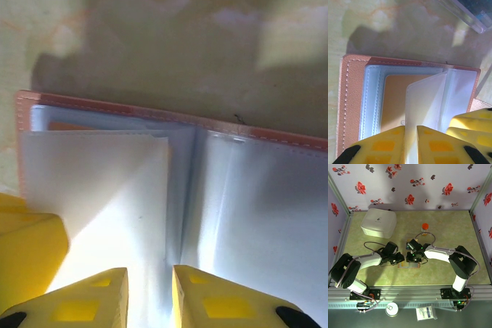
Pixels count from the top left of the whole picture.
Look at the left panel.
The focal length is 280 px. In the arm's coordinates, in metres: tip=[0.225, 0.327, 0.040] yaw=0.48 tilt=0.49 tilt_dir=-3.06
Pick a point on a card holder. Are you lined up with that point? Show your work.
Card holder: at (288, 212)
Where the gripper would land: (168, 255)
Offset right in the image ≈ 0.038 m
Offset up in the image ≈ 0.023 m
Image right, in the arm's axes = (cos(yaw), sin(yaw)) = (cos(0.48), sin(0.48)) = (0.887, 0.462)
Image up, in the arm's axes = (-sin(yaw), cos(yaw)) = (-0.462, 0.887)
Move = offset right × image right + offset up × image up = 0.038 × (0.887, 0.462) + 0.023 × (-0.462, 0.887) = (0.023, 0.038) m
Target = tip + move = (0.225, 0.327) + (0.023, 0.038) = (0.248, 0.365) m
Distance to move = √(0.023² + 0.038²) = 0.044 m
Lined up (within 0.02 m)? 0.044 ≥ 0.02, so no
